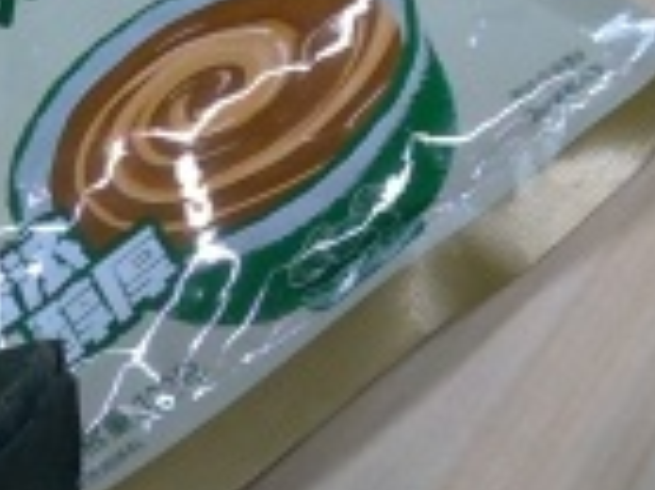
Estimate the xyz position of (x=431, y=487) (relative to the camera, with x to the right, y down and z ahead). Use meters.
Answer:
(0.014, 0.033, 0.137)

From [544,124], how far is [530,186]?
0.010 metres

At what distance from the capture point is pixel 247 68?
161 mm

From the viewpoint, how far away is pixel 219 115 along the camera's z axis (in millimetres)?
157

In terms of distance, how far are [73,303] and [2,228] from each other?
0.056 feet

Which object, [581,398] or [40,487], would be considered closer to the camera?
[40,487]

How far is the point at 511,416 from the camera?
0.466 feet

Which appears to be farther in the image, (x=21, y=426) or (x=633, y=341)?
(x=633, y=341)

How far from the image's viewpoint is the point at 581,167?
0.160 m

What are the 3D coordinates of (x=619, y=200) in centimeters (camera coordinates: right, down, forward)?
(4.6, -0.7, 16.1)

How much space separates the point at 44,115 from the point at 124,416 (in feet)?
0.165

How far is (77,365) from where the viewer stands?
0.141m

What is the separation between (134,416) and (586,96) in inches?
3.37

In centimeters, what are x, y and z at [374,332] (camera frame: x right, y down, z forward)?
(0.7, 1.2, 14.4)

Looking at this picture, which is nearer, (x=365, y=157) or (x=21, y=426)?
(x=21, y=426)

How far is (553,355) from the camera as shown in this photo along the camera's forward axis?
0.147 meters

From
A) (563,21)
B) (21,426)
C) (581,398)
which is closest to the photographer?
(21,426)

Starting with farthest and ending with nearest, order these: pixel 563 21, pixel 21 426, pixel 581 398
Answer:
pixel 563 21 > pixel 581 398 > pixel 21 426

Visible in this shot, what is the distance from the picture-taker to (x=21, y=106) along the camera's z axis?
0.160 metres

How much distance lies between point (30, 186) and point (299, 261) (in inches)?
1.66

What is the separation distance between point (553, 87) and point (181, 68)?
59 mm

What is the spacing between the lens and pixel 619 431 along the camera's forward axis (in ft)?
0.460

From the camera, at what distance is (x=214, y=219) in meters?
0.149
